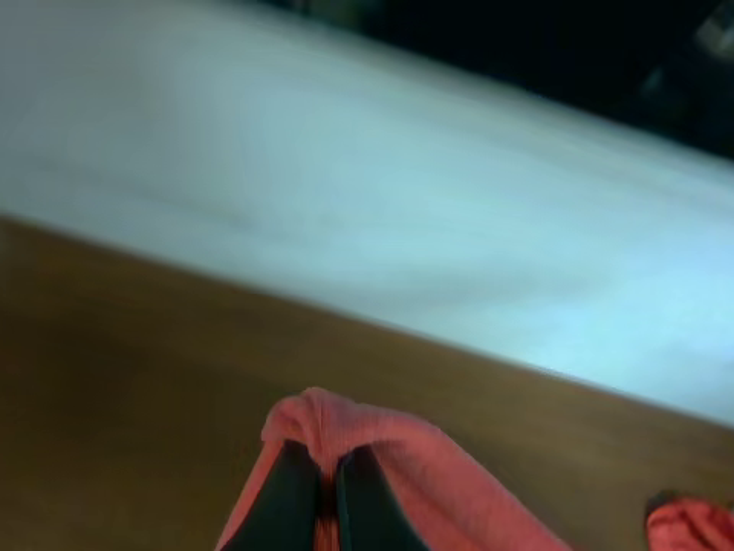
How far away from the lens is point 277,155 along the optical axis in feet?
1.90

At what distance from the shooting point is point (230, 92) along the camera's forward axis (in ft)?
1.72

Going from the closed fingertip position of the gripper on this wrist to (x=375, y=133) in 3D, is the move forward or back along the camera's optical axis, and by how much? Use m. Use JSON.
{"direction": "forward", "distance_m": 0.454}

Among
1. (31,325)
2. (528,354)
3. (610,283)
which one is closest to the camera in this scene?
(31,325)

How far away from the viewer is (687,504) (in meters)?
0.73

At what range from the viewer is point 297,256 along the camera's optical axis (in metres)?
0.70

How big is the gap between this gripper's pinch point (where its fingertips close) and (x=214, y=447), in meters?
0.54

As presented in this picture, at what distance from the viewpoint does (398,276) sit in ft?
2.33

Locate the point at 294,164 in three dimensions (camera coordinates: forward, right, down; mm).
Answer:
(587, -87, -132)

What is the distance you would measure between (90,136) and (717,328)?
2.868 feet

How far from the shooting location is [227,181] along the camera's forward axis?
0.61 meters

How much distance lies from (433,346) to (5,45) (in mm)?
665

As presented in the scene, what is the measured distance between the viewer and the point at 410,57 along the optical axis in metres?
0.52

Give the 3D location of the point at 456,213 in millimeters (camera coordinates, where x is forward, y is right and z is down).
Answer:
(620, 109, -76)

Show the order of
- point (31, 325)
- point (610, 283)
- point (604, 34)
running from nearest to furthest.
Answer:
point (604, 34)
point (31, 325)
point (610, 283)

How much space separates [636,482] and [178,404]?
25.51 inches

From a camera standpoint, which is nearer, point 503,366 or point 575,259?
point 575,259

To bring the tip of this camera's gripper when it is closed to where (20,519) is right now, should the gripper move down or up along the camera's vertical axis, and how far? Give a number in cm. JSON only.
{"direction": "down", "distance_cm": 21.1}

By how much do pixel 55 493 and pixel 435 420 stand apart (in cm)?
46.6

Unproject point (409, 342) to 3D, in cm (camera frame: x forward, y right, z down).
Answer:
(76.6, 6.3, 10.1)

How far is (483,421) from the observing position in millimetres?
718

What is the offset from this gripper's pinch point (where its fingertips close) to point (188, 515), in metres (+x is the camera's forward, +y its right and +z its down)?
(0.427, -0.185, 0.225)

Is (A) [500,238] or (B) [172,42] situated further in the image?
(A) [500,238]

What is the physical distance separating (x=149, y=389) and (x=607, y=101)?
25.35 inches

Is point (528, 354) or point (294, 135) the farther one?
point (528, 354)

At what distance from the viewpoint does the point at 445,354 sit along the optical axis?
0.77 m

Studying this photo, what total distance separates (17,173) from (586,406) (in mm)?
897
